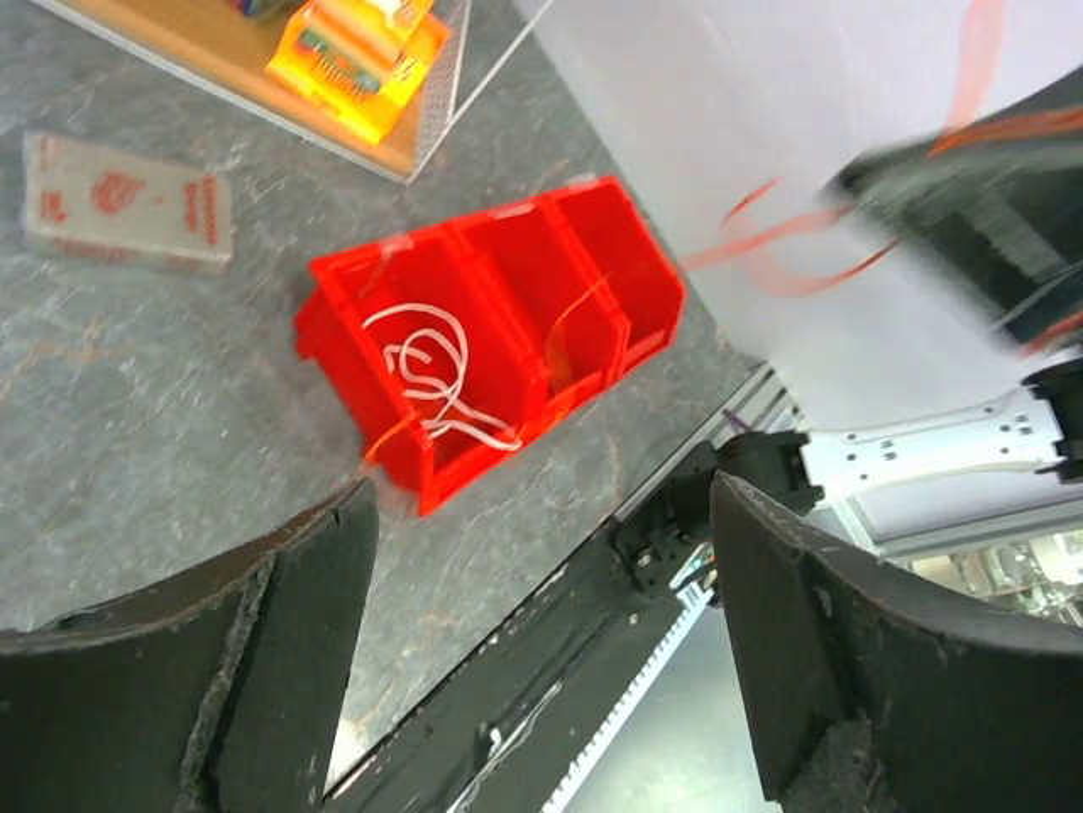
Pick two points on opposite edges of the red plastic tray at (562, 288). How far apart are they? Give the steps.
Physical span: about 18.6 cm
Opposite edges: (430, 227), (563, 418)
Apparent span = sqrt((563 - 430)^2 + (418 - 227)^2) = 233 px
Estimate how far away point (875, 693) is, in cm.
7.4
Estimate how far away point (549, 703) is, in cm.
49.3
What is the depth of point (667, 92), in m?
0.791
